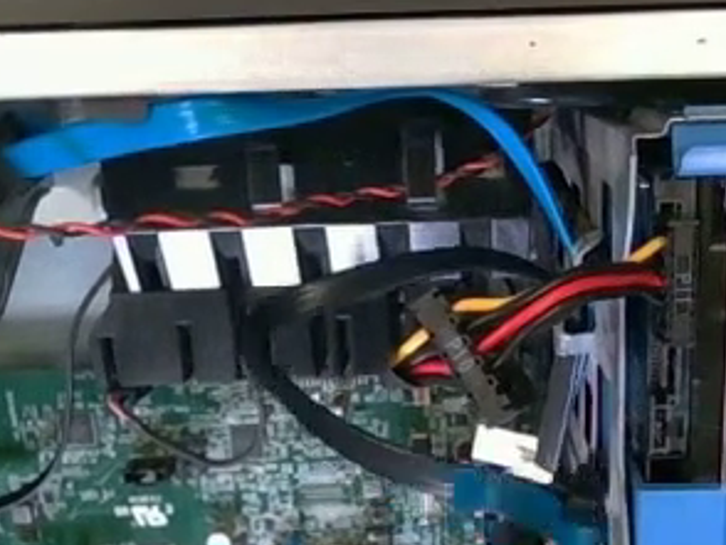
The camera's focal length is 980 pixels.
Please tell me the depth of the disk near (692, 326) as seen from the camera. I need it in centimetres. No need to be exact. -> 18 centimetres
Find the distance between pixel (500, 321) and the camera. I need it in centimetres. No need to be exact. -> 15 centimetres
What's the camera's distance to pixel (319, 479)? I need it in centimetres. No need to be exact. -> 34 centimetres
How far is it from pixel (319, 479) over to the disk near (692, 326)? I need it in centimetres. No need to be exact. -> 19 centimetres
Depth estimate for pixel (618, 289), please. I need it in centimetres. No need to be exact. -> 17 centimetres
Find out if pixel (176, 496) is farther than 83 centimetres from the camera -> no
